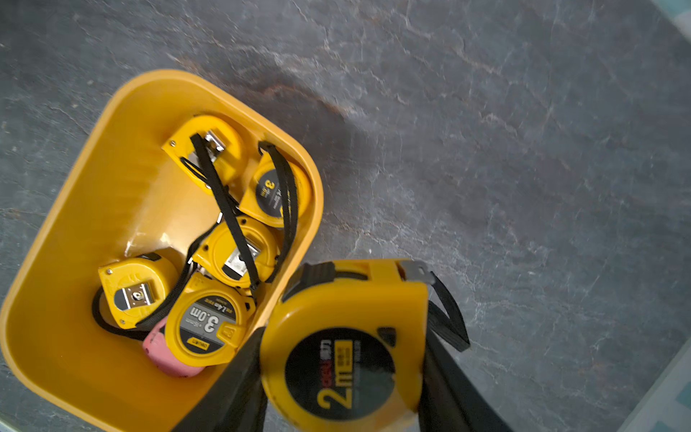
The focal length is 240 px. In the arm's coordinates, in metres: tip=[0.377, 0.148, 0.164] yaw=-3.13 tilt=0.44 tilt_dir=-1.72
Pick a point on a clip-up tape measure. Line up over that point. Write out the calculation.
Clip-up tape measure: at (224, 143)
Spot straight below the gripper: (342, 348)
Error right in the image ≈ -0.095 m
Error up in the image ≈ 0.102 m
Image right, in the arm's axes = (cos(yaw), sin(yaw)) = (cos(-3.13), sin(-3.13)) = (-1.000, -0.012)
Image up, in the arm's axes = (-sin(yaw), cos(yaw)) = (0.012, -1.000)
Move = error right * image right + error up * image up = -0.095 * (-1.000, -0.012) + 0.102 * (0.012, -1.000) = (0.096, -0.101) m
New position = tip + move = (0.377, 0.148) + (0.096, -0.101) = (0.473, 0.047) m
Length of the move = sqrt(0.096^2 + (-0.101)^2) = 0.139 m
Lined up to begin with (within 0.02 m)? 0.139 >= 0.02, so no
